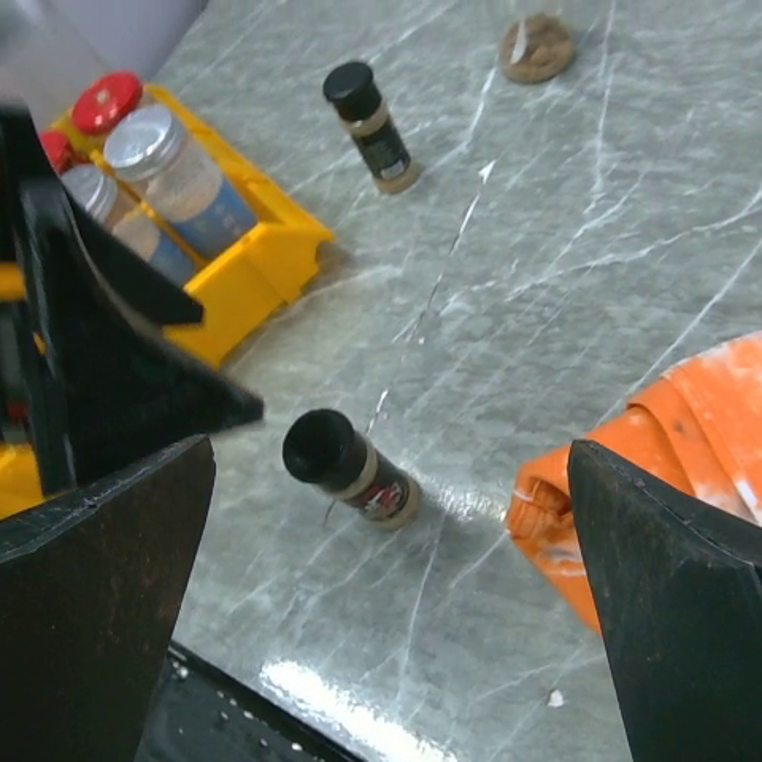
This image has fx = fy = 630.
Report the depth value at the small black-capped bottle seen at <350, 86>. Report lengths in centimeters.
45.0 cm
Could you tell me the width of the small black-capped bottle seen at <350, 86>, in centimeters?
3.3 cm
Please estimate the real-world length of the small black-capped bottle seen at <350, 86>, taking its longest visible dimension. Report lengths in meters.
0.108 m
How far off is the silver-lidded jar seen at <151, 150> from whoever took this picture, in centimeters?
41.7 cm
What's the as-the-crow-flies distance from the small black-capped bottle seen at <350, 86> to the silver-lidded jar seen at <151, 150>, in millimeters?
146 mm
